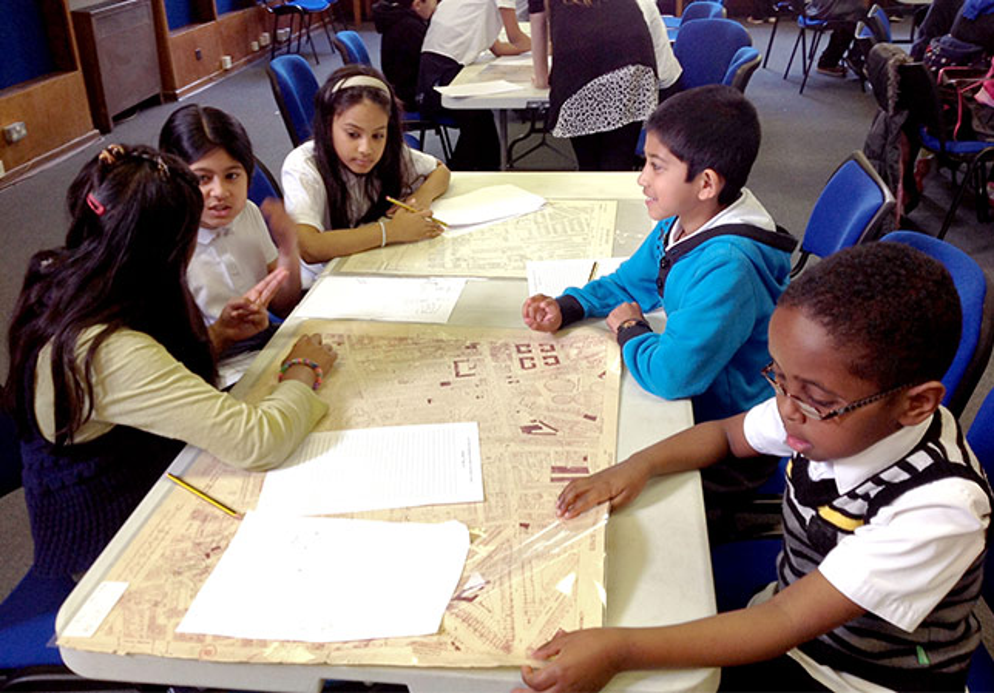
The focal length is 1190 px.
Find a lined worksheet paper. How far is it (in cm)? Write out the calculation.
Location: (331, 581)
Opposite edges: (198, 593), (463, 565)
Apparent size = √((463 - 198)² + (593 - 565)²) = 266 px
Real size ≈ 30.6 cm
Depth = focal length · real size / apparent size = 1190 · 30.6 / 266 = 136.9 cm
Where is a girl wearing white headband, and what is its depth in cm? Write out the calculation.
Location: (358, 173)
Opposite edges: (351, 253), (366, 67)
Apparent size = √((366 - 351)² + (253 - 67)²) = 187 px
Real size ≈ 36.2 cm
Depth = focal length · real size / apparent size = 1190 · 36.2 / 187 = 230.4 cm
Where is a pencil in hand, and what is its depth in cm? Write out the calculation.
Location: (412, 209)
Opposite edges: (386, 196), (446, 226)
Apparent size = √((446 - 386)² + (226 - 196)²) = 67 px
Real size ≈ 12.7 cm
Depth = focal length · real size / apparent size = 1190 · 12.7 / 67 = 225.6 cm
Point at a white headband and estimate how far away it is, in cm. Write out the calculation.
Location: (361, 84)
Opposite edges: (335, 84), (389, 88)
Apparent size = √((389 - 335)² + (88 - 84)²) = 54 px
Real size ≈ 10.5 cm
Depth = focal length · real size / apparent size = 1190 · 10.5 / 54 = 231.4 cm
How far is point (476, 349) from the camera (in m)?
1.767
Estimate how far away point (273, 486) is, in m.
1.500
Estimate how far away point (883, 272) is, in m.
1.344
